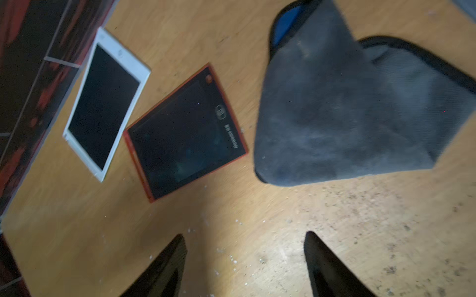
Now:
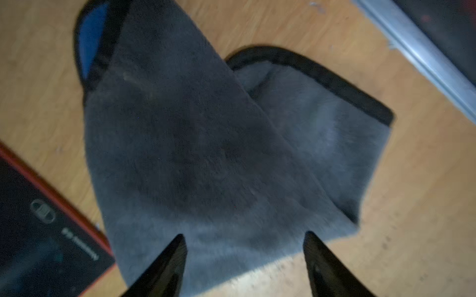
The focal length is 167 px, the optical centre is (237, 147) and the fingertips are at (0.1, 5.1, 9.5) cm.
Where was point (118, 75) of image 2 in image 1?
[295, 41]
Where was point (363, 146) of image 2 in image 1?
[450, 109]
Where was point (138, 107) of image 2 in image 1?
[298, 61]
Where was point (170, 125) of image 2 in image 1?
[310, 75]
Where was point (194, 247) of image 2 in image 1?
[305, 147]
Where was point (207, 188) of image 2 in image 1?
[325, 112]
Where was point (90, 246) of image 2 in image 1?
[235, 139]
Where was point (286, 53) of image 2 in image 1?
[401, 42]
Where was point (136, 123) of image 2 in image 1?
[295, 69]
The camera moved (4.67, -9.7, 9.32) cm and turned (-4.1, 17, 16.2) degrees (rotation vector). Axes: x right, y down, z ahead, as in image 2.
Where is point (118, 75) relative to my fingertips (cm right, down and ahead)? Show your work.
In image 1: (295, 41)
Lens distortion: small
With the camera's turn undone = (295, 41) rotated by (4.1, -17, -16.2) degrees = (212, 22)
Shift in x = 212 - 118 = 94 px
Pixels from centre = 212 - 237 = -25 px
Depth = (focal length · move right - pixels from centre · move ahead) / shift = (167 · 4.67 - (-25) · 9.32) / 94 = (779.89 - (-233)) / 94 = 1012.89 / 94 = 10.8 cm
Right of the camera ≈ -7.8 cm
Down from the camera ≈ -4.4 cm
From the fingertips = (right, down, depth) - fingertips = (-7.8, -4.4, 10.8) - (0.1, 5.1, 9.5) = (-7.9, -9.5, 1.3) cm
Would the fingertips close on that exact spot? no
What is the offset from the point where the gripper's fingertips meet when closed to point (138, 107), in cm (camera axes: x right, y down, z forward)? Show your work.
In image 1: (298, 61)
Lens distortion: small
With the camera's turn undone = (298, 61) rotated by (4.1, -17, -16.2) degrees = (220, 42)
Shift in x = 220 - 138 = 82 px
Pixels from centre = 220 - 237 = -17 px
Depth = (focal length · move right - pixels from centre · move ahead) / shift = (167 · 4.67 - (-17) · 9.32) / 82 = (779.89 - (-158.44)) / 82 = 938.33 / 82 = 11.4 cm
Right of the camera = (x - centre x) · depth / focal length = (138 - 237) · 11.4 / 167 = -6.8 cm
Down from the camera = (y - centre y) · depth / focal length = (107 - 147) · 11.4 / 167 = -2.7 cm
From the fingertips = (right, down, depth) - fingertips = (-6.8, -2.7, 11.4) - (0.1, 5.1, 9.5) = (-6.9, -7.8, 1.9) cm
Would the fingertips close on that exact spot? no
